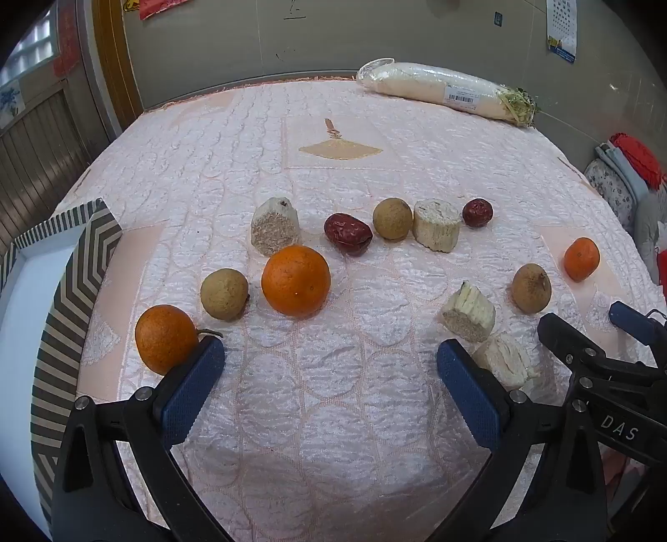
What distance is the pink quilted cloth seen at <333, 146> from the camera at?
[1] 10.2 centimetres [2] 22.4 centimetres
2
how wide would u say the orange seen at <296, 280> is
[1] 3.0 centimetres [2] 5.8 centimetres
1
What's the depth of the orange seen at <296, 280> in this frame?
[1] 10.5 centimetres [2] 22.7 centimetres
1
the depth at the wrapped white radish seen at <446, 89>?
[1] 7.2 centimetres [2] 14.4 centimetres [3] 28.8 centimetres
3
